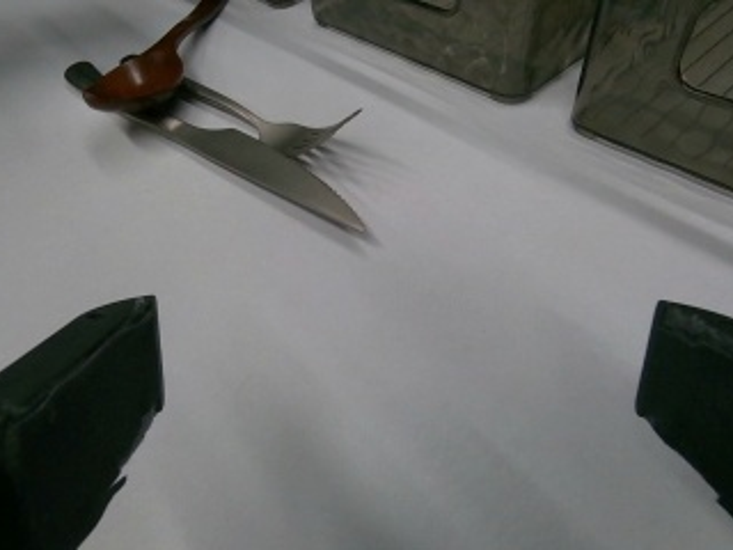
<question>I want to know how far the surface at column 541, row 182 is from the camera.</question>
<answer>18.8 cm</answer>
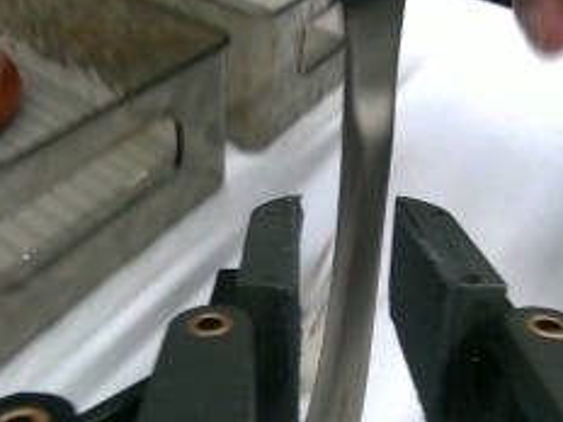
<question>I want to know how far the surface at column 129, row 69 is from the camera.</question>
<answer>26.0 cm</answer>
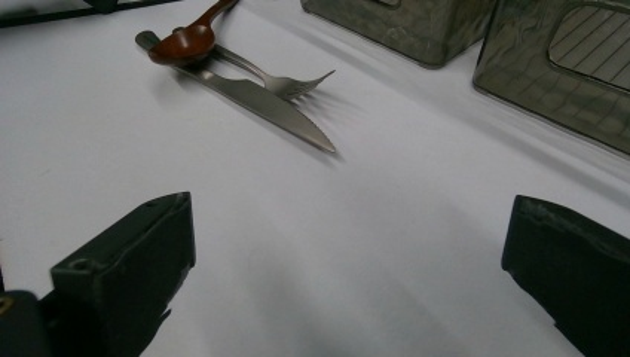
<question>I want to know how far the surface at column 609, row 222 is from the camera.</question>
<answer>13.5 cm</answer>
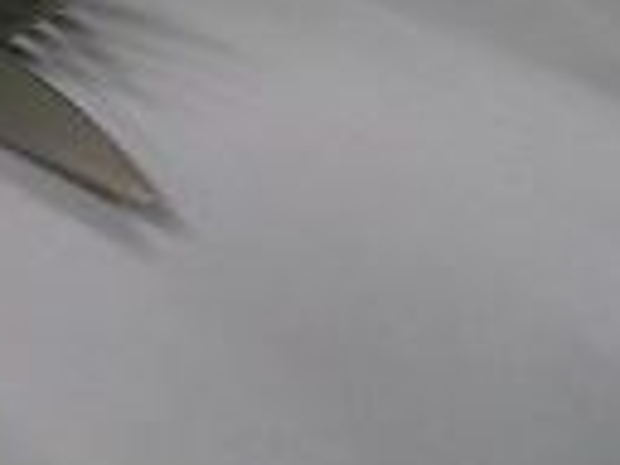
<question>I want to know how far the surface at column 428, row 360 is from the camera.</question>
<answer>15.3 cm</answer>
